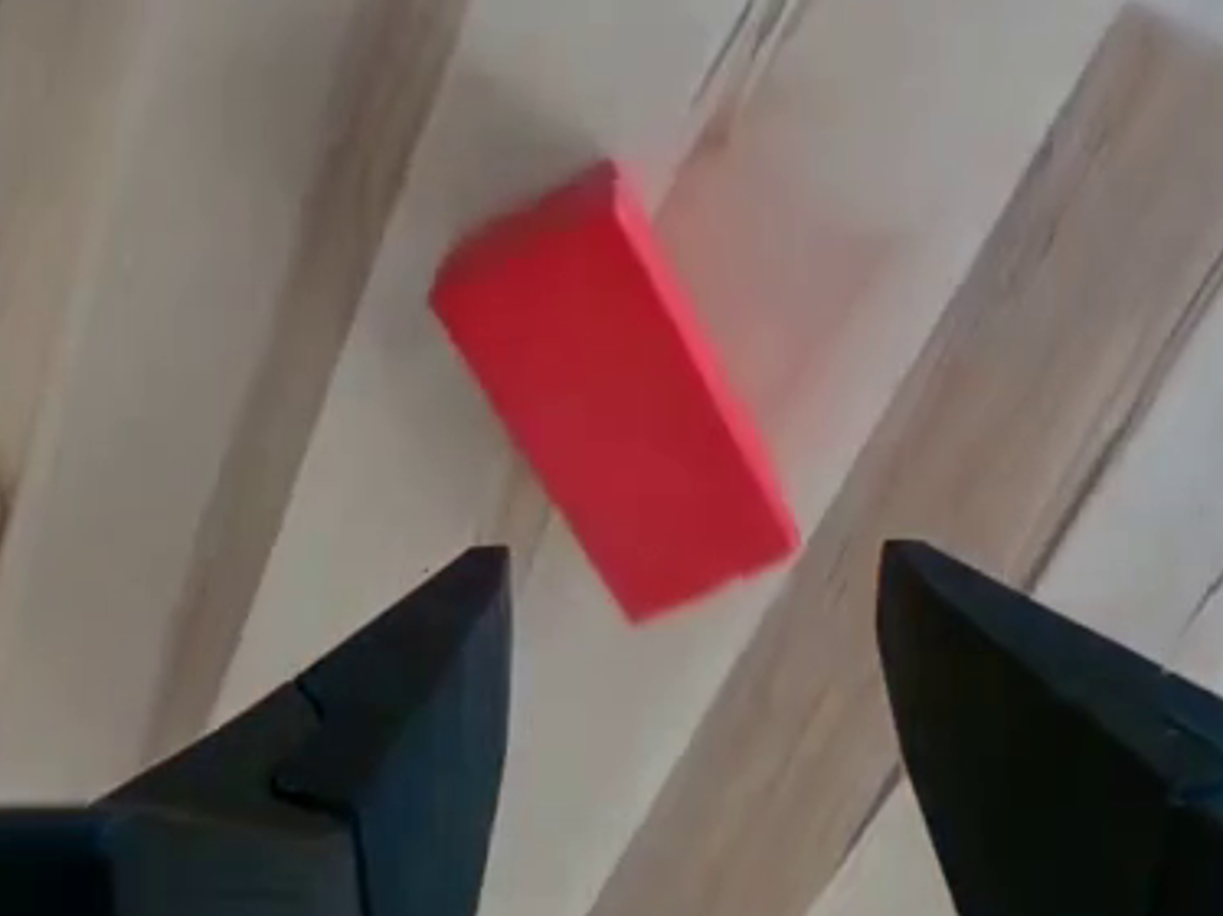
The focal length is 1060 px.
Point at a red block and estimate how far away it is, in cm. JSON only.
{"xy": [613, 436], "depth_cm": 14.8}
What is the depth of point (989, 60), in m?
0.158
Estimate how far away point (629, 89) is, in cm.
16.0
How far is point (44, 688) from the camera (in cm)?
20.3
